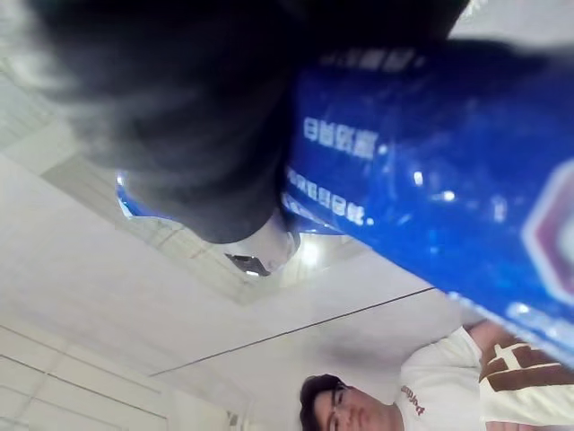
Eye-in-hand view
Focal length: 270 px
At what distance from the camera does the tube near (449, 171) appear? -> 50 mm
At what distance from the camera does the surface at (460, 415) appear? -> 619 mm
At what distance from the camera does the surface at (194, 171) appear? -> 64 mm
At what distance from the camera does the surface at (399, 207) appear? -> 57 mm
At what distance from the camera does the surface at (330, 322) appear? -> 786 mm
At what distance from the camera does the surface at (501, 135) appear? -> 45 mm
depth from camera for the surface at (109, 117) -> 52 mm
